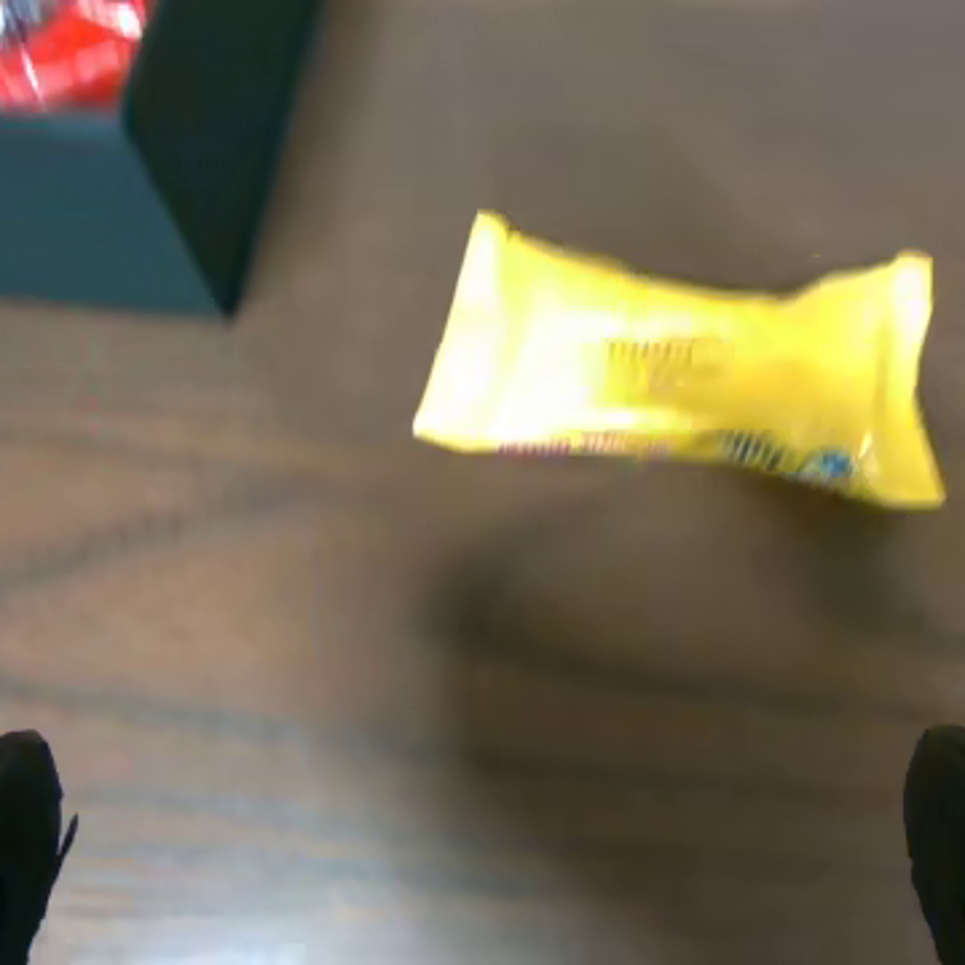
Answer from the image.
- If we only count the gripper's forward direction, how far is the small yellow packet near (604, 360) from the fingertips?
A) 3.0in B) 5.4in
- B
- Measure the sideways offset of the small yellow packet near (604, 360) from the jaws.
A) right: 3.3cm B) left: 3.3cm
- A
